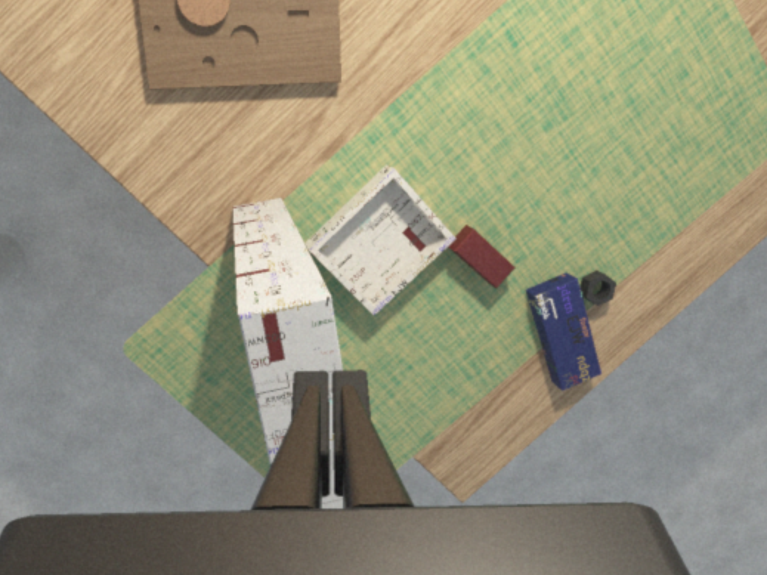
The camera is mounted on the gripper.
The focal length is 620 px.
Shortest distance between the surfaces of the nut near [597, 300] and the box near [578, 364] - 0.6 centimeters
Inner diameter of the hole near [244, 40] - 2.0 centimeters
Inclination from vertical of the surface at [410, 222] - 90°
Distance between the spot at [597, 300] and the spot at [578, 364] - 5.9 centimeters
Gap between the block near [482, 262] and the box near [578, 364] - 3.2 centimeters
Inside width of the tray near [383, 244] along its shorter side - 6.7 centimeters
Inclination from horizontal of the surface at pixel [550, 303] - 0°
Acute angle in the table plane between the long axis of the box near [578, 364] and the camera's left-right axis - 71°
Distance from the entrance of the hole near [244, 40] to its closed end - 0.4 centimeters
